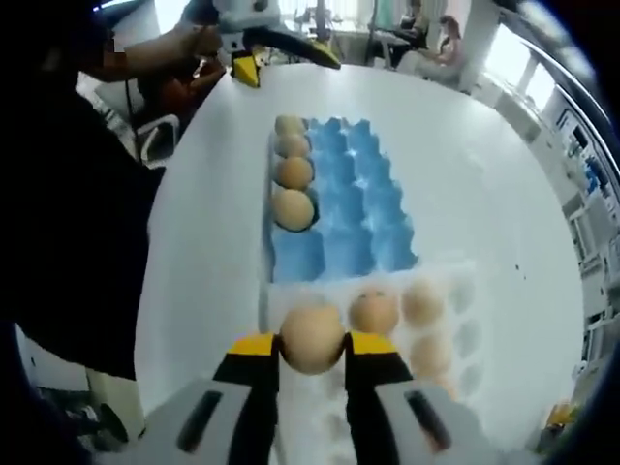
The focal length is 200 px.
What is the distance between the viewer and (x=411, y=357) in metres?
0.143

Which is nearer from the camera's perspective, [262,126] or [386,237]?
[386,237]

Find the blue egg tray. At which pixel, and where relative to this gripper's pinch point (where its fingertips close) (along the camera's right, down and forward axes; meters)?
(363, 207), offset (0.041, -0.088, 0.077)

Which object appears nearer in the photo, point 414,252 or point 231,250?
point 414,252

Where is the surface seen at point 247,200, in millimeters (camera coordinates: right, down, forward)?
(-81, -48, 240)

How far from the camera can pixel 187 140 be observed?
0.988 feet

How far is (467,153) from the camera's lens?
30.8 centimetres

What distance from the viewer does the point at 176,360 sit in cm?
15.6

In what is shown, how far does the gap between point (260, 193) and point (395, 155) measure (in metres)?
0.212

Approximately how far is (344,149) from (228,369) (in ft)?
0.828

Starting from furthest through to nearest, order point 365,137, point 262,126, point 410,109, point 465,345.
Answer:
point 410,109 → point 262,126 → point 365,137 → point 465,345

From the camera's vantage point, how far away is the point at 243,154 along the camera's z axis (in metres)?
0.275

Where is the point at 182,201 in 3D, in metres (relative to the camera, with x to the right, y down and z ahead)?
(-0.182, -0.052, 0.240)

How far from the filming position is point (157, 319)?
0.173 meters

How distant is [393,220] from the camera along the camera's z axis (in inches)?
8.15

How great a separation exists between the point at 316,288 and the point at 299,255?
1.49 inches

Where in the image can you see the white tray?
[455,320]

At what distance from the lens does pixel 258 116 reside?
0.322 metres

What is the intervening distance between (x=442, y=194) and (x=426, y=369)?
0.237 m
